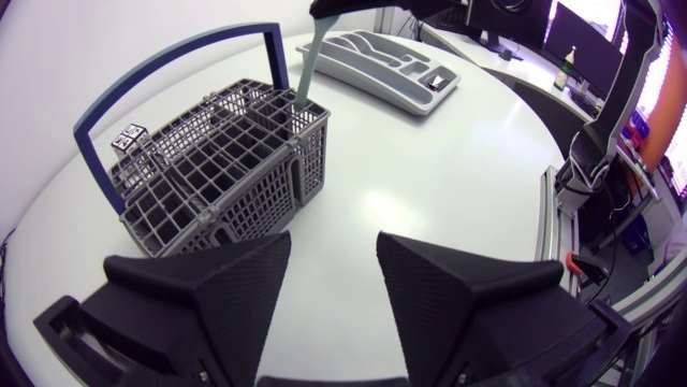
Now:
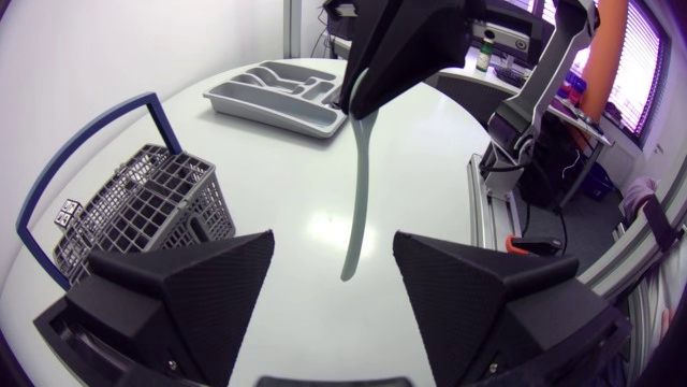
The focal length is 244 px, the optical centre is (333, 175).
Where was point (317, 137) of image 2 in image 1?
[412, 112]
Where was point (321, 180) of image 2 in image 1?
[413, 154]
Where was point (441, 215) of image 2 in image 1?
[516, 216]
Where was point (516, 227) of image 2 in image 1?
[576, 245]
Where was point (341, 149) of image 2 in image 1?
[435, 130]
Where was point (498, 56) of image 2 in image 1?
[574, 79]
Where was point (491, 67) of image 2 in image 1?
[567, 87]
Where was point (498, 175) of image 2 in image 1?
[569, 194]
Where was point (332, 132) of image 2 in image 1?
[428, 111]
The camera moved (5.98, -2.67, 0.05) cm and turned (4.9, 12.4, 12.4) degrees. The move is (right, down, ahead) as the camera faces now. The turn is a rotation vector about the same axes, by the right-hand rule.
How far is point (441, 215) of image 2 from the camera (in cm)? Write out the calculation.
Same point in image 1: (516, 216)
Lens distortion: too large to triangulate
Estimated depth ≈ 36.3 cm
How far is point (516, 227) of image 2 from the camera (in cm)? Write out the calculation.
Same point in image 1: (576, 245)
Lens distortion: too large to triangulate
Estimated depth ≈ 29.6 cm
